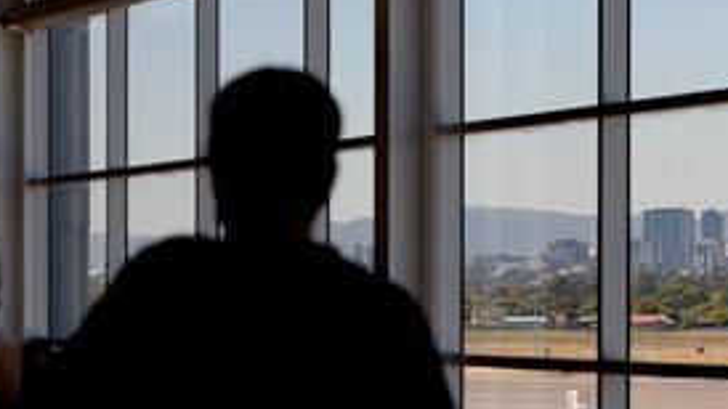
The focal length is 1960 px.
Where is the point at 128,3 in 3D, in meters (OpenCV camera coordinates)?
(-2.13, -1.82, 17.94)

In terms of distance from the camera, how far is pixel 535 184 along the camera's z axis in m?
13.6

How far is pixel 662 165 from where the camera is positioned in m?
12.7

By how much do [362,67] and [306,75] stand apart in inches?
503

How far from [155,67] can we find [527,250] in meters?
5.47

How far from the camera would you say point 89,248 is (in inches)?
776

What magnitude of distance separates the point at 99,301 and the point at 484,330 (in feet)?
38.8

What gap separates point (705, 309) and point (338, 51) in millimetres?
4164

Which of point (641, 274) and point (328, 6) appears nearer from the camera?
point (641, 274)

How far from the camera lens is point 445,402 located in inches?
98.2

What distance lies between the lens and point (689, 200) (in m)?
12.8

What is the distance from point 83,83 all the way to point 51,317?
269cm

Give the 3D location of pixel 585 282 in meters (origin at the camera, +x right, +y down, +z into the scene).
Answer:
(1.54, 0.54, 13.56)

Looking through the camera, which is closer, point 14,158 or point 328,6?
point 328,6

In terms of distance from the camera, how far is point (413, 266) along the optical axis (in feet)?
45.4

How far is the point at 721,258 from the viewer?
13.1 metres

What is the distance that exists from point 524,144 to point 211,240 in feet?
36.6

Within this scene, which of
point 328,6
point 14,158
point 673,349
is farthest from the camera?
point 14,158

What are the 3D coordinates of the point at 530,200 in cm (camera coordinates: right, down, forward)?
(116, -3, 1363)

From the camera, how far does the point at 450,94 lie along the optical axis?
45.9 ft

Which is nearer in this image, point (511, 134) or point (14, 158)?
point (511, 134)

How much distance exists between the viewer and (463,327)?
47.0 feet

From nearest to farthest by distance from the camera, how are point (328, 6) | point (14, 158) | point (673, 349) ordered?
point (673, 349) < point (328, 6) < point (14, 158)
